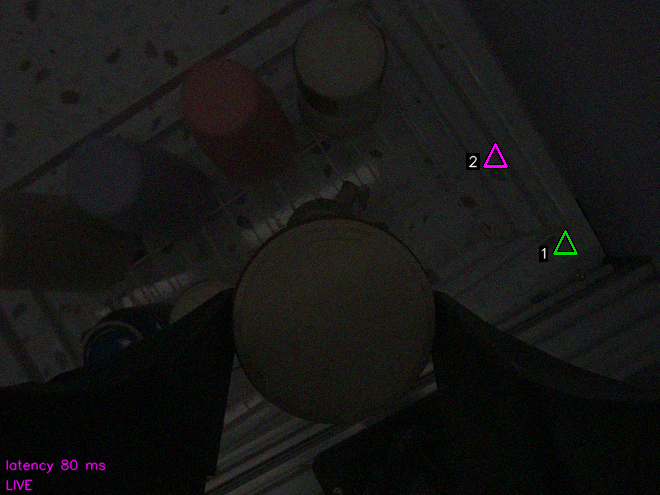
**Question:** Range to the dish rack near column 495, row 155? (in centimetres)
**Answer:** 41.5

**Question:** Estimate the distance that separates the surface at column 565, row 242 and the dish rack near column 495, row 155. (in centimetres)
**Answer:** 11.5

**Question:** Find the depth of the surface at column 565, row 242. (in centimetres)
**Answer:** 41.3

